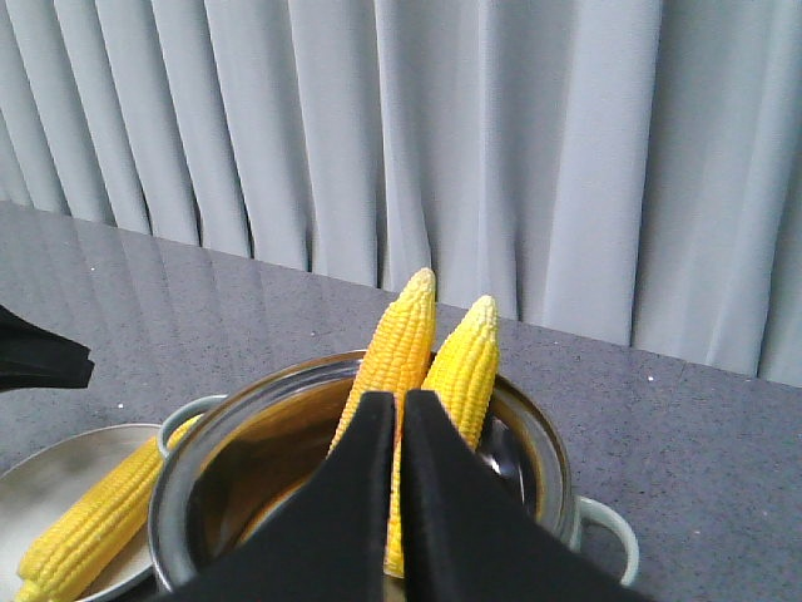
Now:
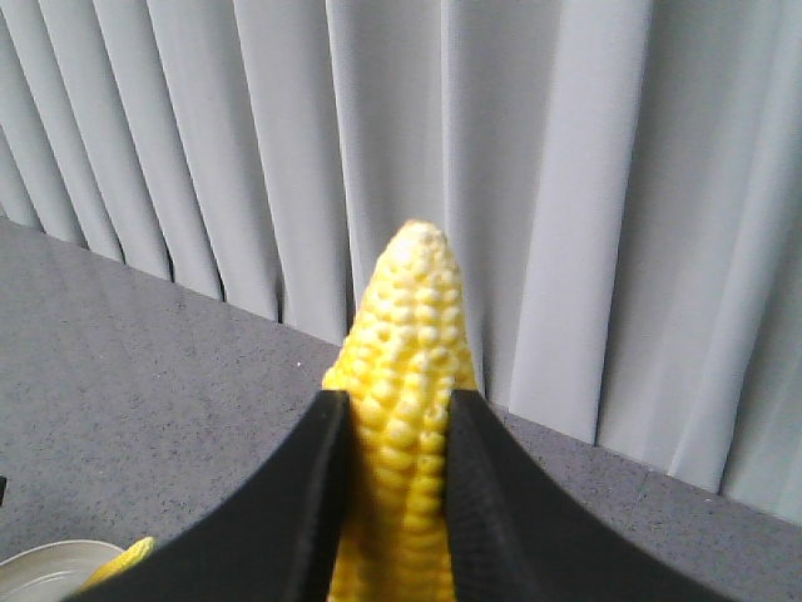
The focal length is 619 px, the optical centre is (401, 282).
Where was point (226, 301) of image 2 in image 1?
[255, 257]
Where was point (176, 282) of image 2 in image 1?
[204, 244]
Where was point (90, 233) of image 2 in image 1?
[119, 208]
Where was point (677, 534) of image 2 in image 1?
[721, 407]
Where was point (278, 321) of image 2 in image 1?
[309, 269]
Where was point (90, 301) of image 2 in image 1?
[121, 263]
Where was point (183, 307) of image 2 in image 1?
[214, 264]
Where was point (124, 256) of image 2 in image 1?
[152, 229]
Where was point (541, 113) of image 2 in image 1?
[573, 0]
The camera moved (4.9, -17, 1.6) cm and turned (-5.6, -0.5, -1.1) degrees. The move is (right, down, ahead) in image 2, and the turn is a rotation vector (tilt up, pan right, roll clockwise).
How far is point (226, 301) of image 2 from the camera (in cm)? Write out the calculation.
Same point in image 1: (255, 257)
Lens distortion: small
Without the rotation = (255, 257) rotated by (5.6, 0.5, 1.1) degrees = (261, 193)
Parallax in y = 193 - 301 = -108 px
Pixels from centre = 193 - 282 = -89 px
Depth = (focal length * move down - pixels from centre * move ahead) / parallax = (619 * (-17) - (-89) * 1.6) / (-108) = (-10523 - (-142.4)) / (-108) = -10380.6 / (-108) = 96.1 cm
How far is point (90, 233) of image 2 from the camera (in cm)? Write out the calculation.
Same point in image 1: (119, 208)
Lens distortion: small
Without the rotation = (119, 208) rotated by (5.6, 0.5, 1.1) degrees = (123, 141)
Parallax in y = 141 - 233 = -92 px
Pixels from centre = 141 - 282 = -141 px
Depth = (focal length * move down - pixels from centre * move ahead) / parallax = (619 * (-17) - (-141) * 1.6) / (-92) = (-10523 - (-225.6)) / (-92) = -10297.4 / (-92) = 111.9 cm
